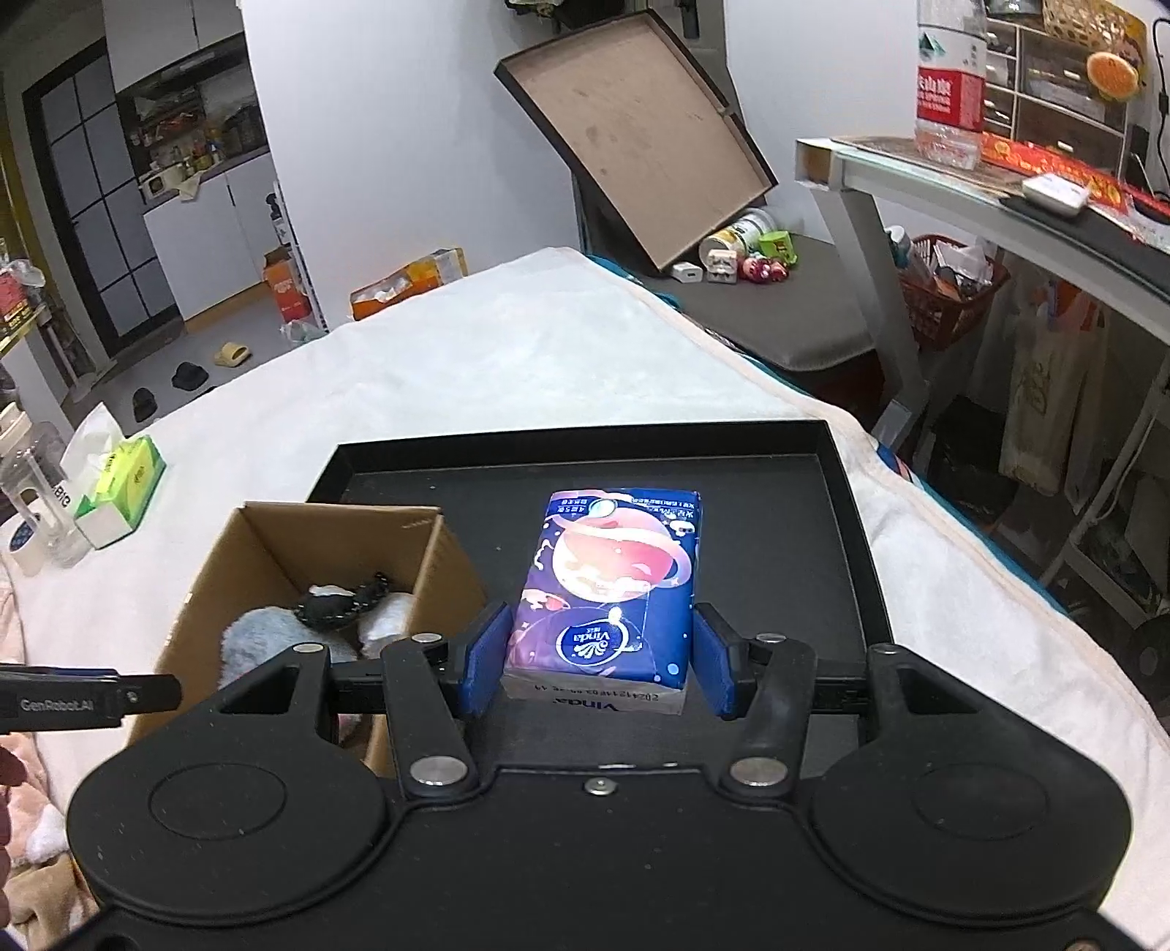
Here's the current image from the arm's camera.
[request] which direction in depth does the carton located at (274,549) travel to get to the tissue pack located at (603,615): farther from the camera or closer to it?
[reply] closer
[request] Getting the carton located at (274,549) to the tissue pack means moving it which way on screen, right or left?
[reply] right
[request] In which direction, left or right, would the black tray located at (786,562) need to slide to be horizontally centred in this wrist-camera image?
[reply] left
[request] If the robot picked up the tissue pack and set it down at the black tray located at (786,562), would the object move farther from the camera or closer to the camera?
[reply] farther
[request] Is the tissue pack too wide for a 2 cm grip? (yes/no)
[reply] Yes.
